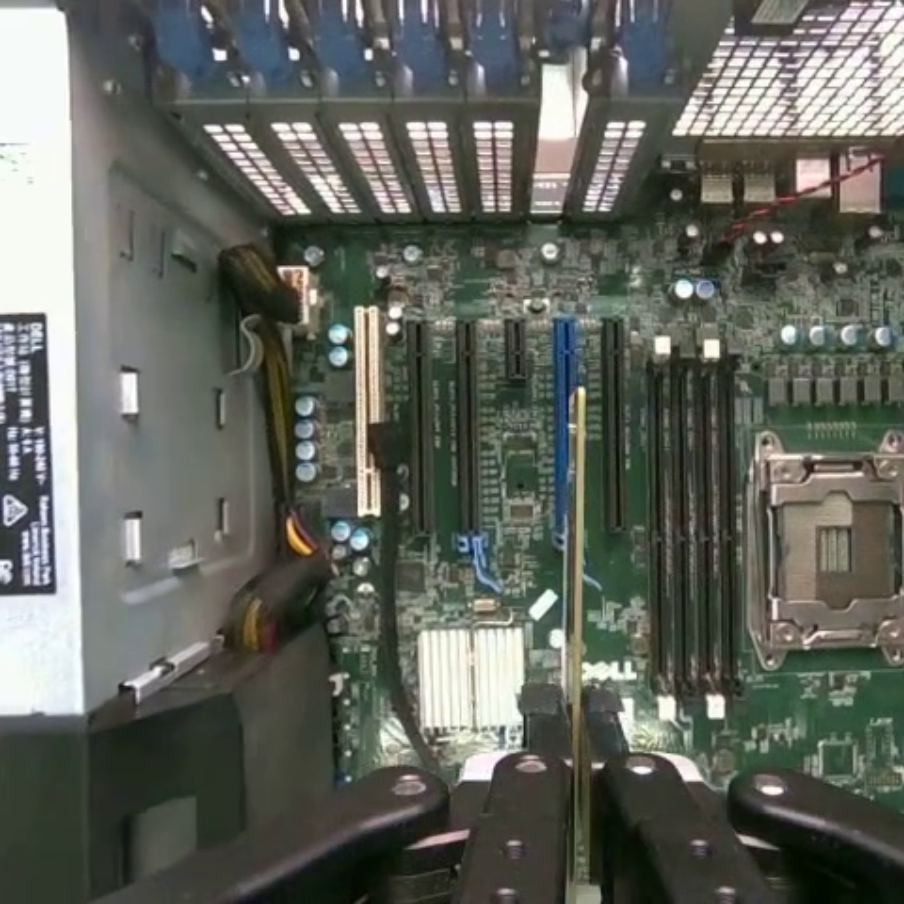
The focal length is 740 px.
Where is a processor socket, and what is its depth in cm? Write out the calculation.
Position in the image: (833, 518)
Edges: (832, 455), (835, 649)
Span in the image = sqrt((835 - 832)^2 + (649 - 455)^2) = 194 px
Actual span ≈ 8.4 cm
Depth = focal length * actual span / span in the image = 740 * 8.4 / 194 = 32.0 cm
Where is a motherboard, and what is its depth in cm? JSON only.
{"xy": [761, 366], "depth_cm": 32.2}
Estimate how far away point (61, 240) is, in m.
0.170
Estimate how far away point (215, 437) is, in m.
0.254
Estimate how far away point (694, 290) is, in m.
0.319
